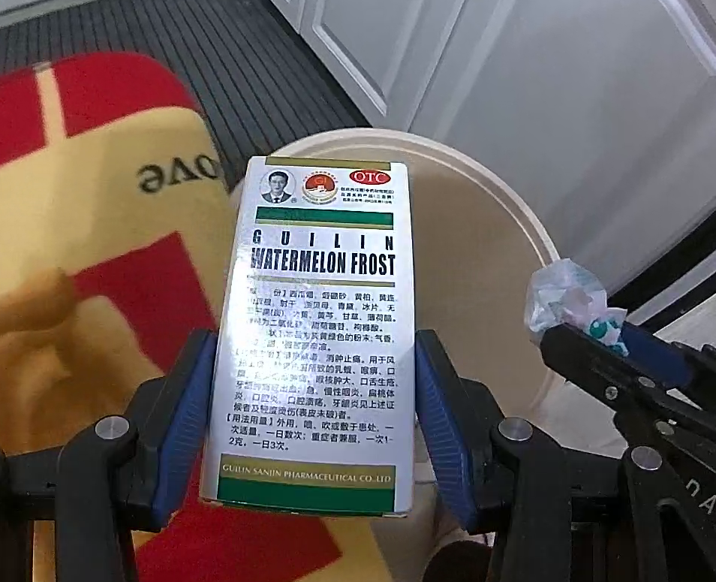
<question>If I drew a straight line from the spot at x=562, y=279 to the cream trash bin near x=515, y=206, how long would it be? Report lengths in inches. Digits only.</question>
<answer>8.0</answer>
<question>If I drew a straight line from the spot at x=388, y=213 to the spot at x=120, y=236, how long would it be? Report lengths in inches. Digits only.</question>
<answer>5.3</answer>
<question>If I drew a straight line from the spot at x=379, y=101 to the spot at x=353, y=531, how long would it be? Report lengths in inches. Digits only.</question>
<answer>33.1</answer>
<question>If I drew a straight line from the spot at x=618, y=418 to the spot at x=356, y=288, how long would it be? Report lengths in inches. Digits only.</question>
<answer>4.1</answer>
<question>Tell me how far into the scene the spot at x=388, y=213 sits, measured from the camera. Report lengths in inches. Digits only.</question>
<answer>5.0</answer>
